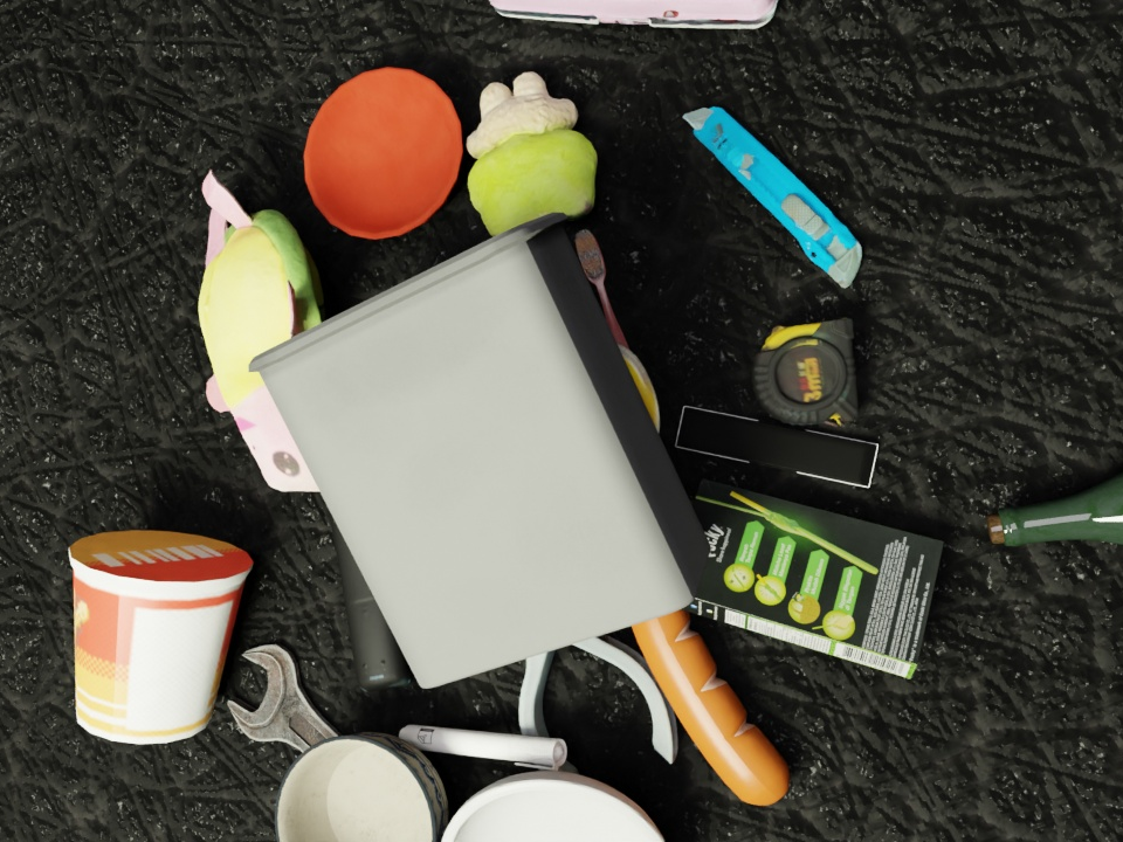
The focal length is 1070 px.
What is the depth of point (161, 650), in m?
0.711
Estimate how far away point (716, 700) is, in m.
0.661
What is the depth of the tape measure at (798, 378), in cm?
67.2
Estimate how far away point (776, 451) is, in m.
0.682
